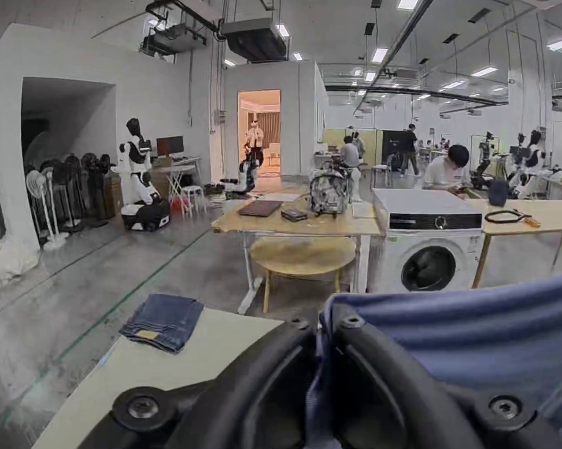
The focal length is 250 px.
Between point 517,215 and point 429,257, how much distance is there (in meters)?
0.859

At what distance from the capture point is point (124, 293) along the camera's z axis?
2.011 metres

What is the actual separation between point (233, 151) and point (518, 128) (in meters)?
7.551

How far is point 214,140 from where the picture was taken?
19.167 ft

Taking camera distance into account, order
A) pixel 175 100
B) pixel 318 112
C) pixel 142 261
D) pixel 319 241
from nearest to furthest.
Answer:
pixel 319 241, pixel 142 261, pixel 175 100, pixel 318 112

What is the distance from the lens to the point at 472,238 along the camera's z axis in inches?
45.53

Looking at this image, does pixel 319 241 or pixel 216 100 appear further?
pixel 216 100

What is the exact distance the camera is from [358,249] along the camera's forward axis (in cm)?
163.6

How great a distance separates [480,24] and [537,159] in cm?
587.3

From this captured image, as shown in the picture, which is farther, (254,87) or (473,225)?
(254,87)

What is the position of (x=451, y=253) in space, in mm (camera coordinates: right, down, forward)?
(984, 201, 1239)

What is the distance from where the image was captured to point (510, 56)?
11.459 feet

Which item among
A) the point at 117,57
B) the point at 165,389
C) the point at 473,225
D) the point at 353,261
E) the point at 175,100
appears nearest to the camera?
the point at 165,389

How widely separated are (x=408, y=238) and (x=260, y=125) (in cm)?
602.6

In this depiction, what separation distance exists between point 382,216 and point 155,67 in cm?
566.3

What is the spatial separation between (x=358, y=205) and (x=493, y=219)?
37.76 inches

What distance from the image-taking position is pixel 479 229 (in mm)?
1134

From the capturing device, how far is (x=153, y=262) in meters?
2.556

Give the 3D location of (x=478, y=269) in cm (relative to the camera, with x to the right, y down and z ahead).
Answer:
(126.7, 34.1, 128.0)

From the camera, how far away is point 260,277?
7.204 ft

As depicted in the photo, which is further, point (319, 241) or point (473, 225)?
point (319, 241)

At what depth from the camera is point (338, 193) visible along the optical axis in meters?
1.555

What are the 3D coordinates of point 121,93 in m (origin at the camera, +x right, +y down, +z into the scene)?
(-3.128, -2.323, 3.751)
